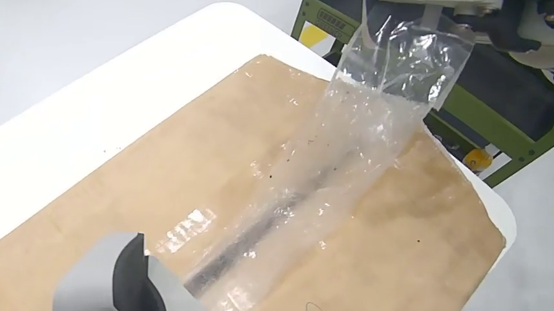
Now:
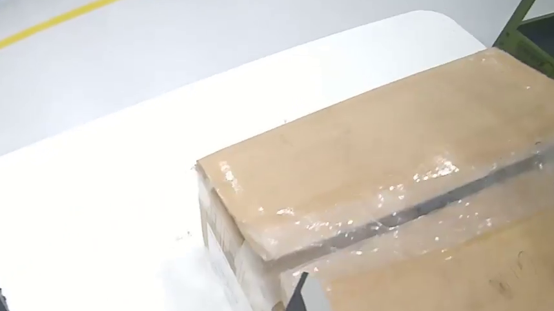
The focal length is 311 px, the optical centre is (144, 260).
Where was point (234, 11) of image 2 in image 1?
[66, 16]
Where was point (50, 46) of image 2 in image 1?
out of view
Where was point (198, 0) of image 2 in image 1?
[27, 9]
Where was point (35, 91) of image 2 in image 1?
out of view
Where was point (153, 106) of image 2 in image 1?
out of view
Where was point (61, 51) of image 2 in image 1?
out of view
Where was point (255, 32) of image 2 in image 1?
[91, 35]
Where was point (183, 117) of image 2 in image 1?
[0, 169]
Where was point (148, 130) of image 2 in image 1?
out of view
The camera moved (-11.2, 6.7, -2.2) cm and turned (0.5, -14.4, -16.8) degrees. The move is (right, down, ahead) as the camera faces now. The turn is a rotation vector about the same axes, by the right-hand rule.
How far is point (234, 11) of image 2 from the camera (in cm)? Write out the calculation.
In image 1: (66, 16)
Lens distortion: too large to triangulate
Depth ≈ 154.9 cm
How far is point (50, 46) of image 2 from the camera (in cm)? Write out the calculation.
In image 1: out of view, so can't triangulate
Depth ≈ 173.1 cm
